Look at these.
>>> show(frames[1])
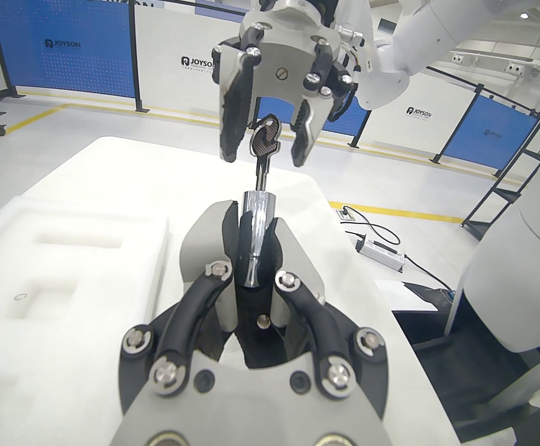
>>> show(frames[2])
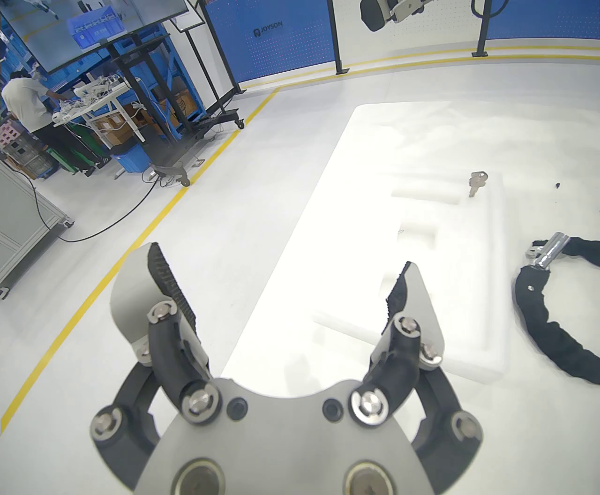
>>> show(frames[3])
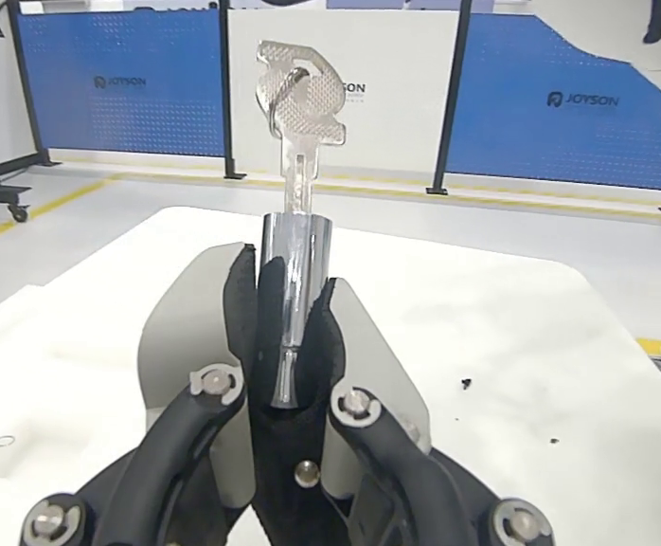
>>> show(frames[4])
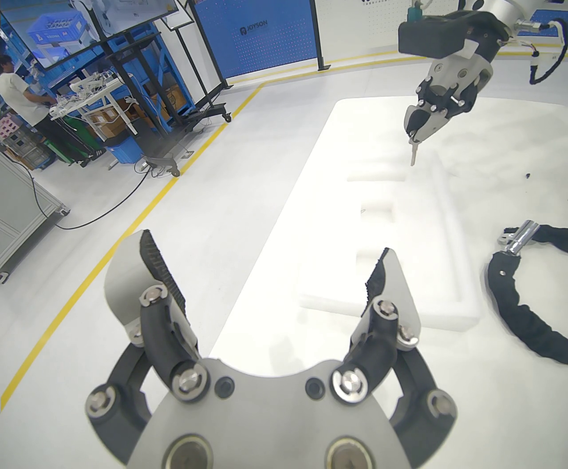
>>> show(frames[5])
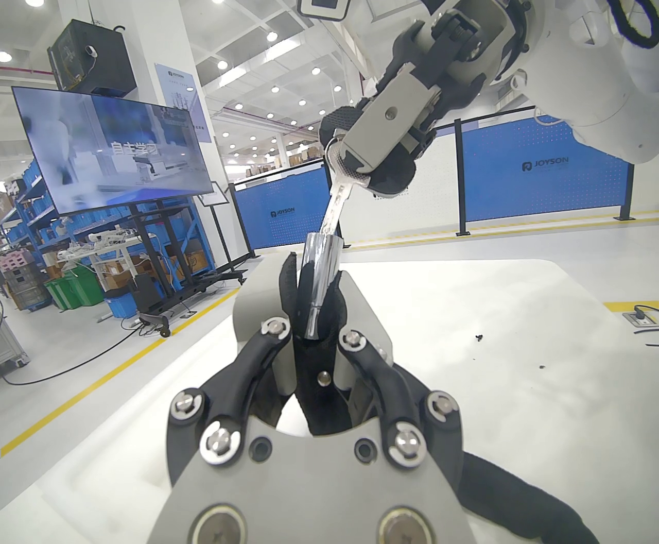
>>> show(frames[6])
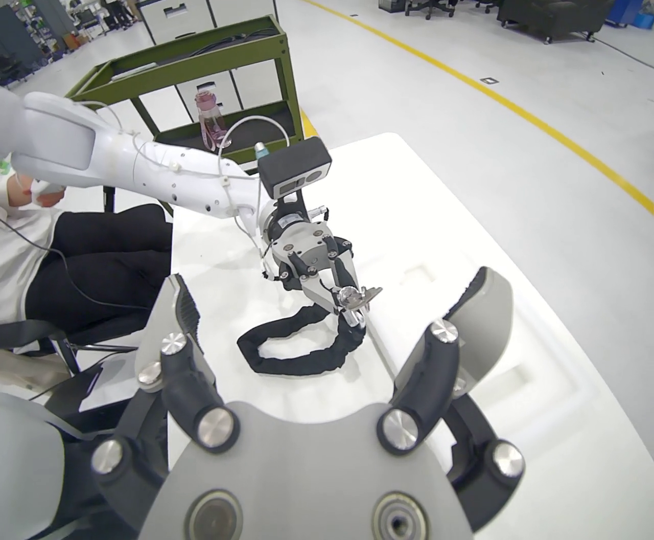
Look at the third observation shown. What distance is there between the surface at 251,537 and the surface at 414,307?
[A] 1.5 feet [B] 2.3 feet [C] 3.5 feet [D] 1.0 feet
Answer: D
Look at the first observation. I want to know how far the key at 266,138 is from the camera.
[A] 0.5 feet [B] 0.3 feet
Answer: A
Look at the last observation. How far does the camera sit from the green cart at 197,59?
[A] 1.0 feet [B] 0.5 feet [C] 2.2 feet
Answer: C
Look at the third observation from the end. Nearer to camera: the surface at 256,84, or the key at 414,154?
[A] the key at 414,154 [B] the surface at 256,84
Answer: A
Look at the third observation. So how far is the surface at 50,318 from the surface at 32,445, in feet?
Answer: 0.4 feet
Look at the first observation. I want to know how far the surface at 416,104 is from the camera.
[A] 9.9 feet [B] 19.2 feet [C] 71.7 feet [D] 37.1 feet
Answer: A
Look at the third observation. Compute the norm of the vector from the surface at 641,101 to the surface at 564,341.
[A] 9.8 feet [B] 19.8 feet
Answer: A
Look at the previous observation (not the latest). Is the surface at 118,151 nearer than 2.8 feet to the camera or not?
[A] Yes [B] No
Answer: B
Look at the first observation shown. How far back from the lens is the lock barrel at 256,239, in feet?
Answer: 0.4 feet
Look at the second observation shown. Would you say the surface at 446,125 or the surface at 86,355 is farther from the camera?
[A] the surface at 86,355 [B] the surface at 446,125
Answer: A
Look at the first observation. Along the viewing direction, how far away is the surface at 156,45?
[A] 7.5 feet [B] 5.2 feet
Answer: A
